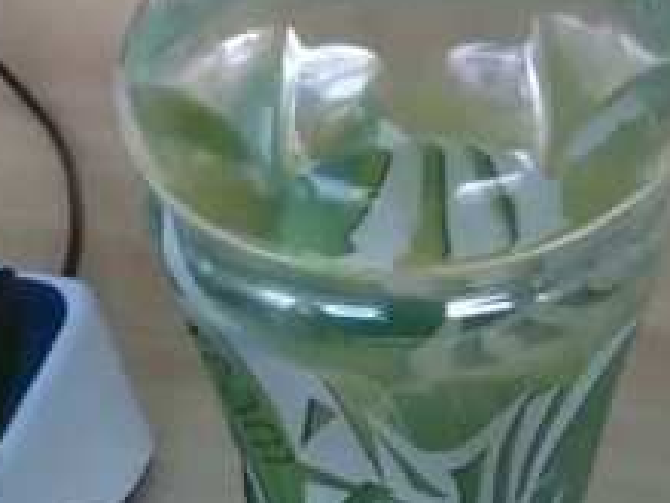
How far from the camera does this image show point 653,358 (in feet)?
0.940

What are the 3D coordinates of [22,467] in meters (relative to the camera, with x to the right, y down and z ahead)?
(-0.066, 0.046, 0.208)

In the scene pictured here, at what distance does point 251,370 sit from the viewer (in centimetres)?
11.1

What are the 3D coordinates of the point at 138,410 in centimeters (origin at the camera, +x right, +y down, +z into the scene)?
(-5.2, 4.2, 25.9)

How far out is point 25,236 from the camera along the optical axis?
358mm

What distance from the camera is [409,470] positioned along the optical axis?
11.8 centimetres

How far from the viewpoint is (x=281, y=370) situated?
10.7cm

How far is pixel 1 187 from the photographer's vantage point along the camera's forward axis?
379 millimetres

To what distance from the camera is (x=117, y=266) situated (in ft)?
1.120

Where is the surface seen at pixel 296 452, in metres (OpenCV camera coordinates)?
(-0.005, 0.025, 0.121)

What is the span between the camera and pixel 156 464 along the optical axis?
10.65 inches

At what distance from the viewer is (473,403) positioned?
10.9 centimetres
